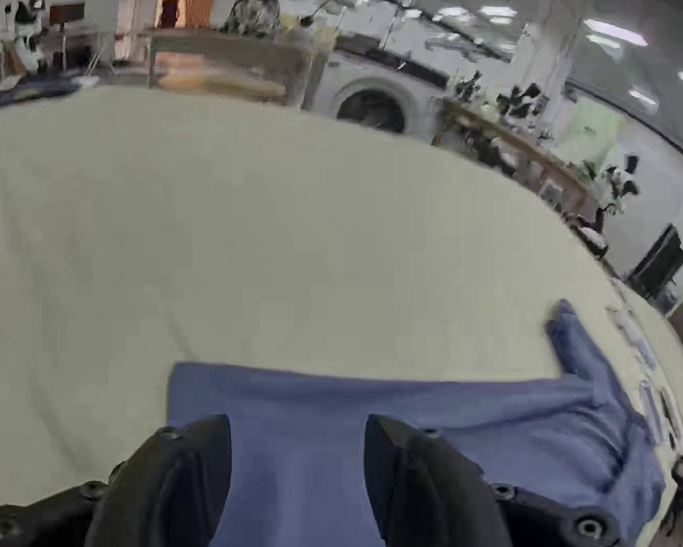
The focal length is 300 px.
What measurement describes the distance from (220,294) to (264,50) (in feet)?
4.572

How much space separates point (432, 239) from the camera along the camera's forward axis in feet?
1.352

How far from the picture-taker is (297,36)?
1.063m

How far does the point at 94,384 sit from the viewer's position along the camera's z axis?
0.135m

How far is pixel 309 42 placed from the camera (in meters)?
1.073

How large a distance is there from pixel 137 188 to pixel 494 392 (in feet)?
1.402

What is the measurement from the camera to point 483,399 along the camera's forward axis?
0.779ft

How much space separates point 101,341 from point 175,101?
1.919 feet

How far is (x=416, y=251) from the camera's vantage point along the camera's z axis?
1.223 ft

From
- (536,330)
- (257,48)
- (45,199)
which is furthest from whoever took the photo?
(257,48)

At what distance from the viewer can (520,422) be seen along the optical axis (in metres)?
0.237

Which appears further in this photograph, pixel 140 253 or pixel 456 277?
pixel 456 277

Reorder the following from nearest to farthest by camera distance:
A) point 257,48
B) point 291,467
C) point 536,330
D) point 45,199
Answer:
1. point 291,467
2. point 45,199
3. point 536,330
4. point 257,48

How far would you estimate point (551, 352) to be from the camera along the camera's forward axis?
0.342m

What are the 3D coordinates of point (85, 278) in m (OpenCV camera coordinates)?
(-0.203, 0.002, 0.179)

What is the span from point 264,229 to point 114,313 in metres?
0.169

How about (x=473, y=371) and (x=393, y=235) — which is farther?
(x=393, y=235)

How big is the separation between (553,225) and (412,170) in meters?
0.578

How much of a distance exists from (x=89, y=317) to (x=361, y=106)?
143.1 centimetres

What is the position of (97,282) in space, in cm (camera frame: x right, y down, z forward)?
(-19.2, 0.5, 18.2)

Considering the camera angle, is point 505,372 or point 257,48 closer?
point 505,372

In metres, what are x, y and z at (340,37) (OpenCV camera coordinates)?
(0.040, -1.001, 1.021)

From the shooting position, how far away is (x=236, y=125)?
0.485 metres
